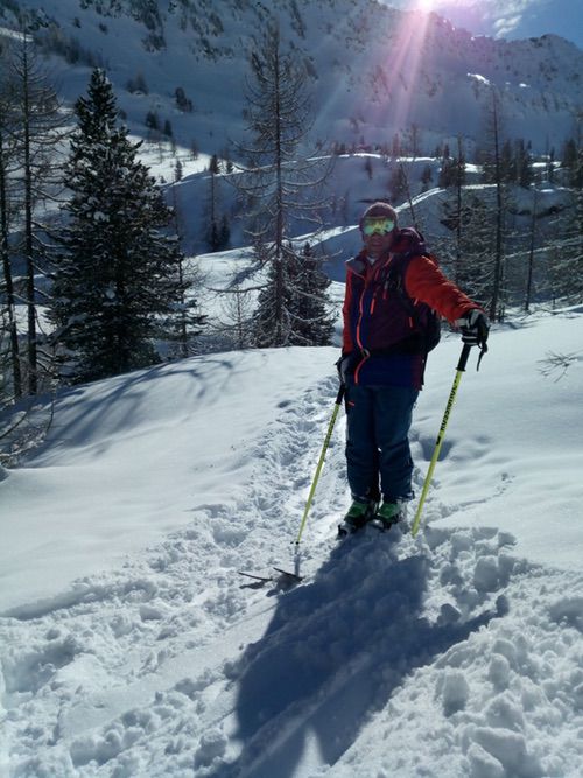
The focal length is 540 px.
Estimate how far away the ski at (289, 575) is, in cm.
359.6
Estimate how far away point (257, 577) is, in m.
3.689
